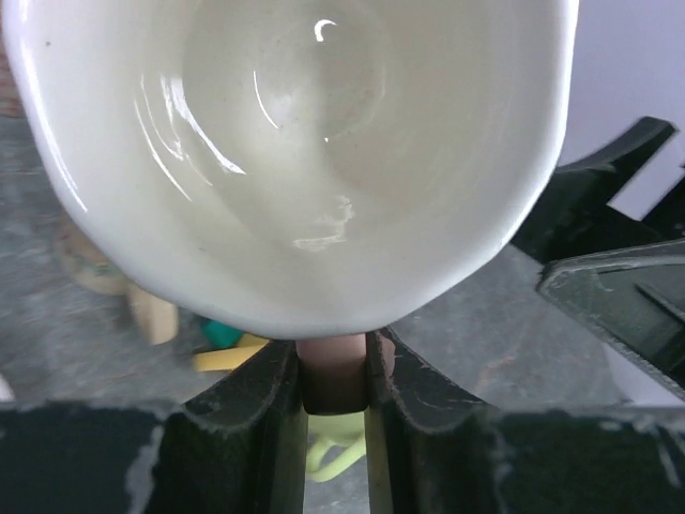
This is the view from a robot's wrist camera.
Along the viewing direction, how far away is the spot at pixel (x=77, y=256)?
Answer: 34.5cm
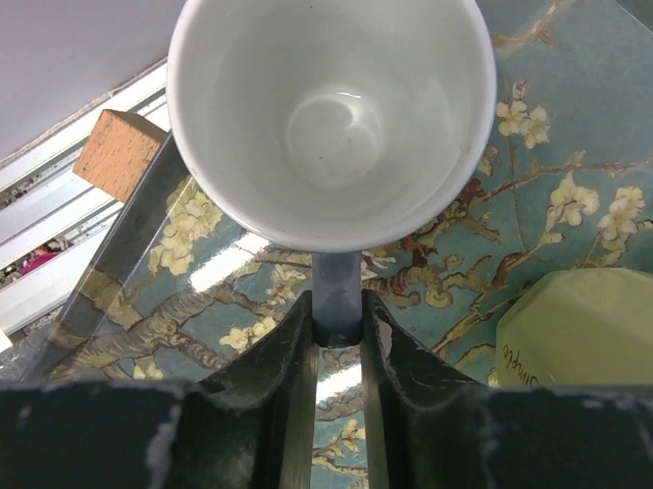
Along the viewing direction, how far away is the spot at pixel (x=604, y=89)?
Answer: 17.0cm
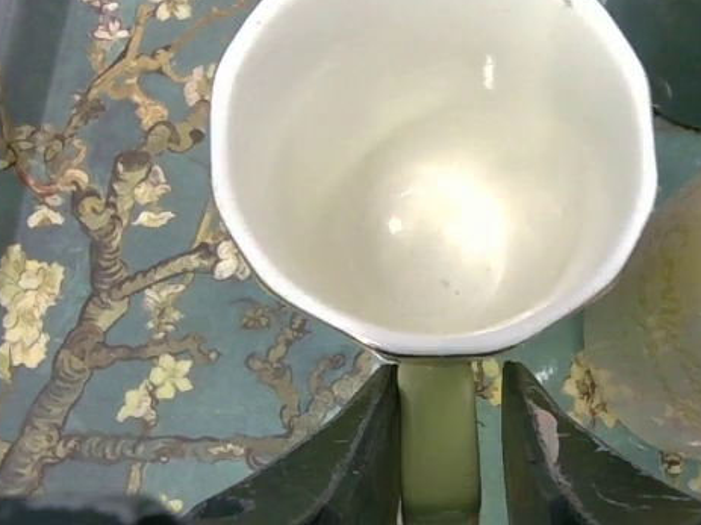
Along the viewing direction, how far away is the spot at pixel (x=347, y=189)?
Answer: 14.4cm
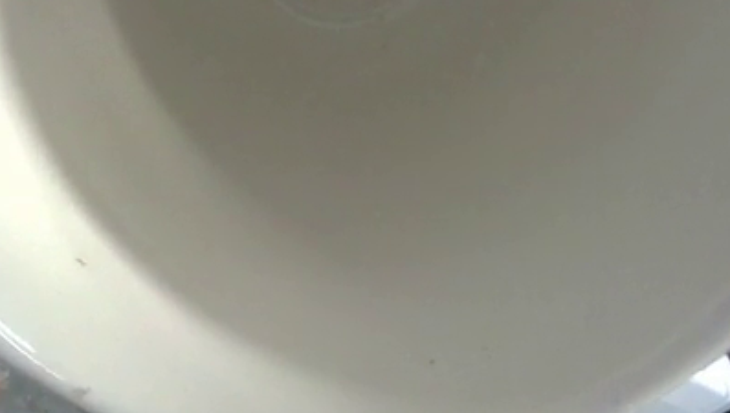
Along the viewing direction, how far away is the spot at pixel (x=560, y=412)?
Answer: 8.1cm
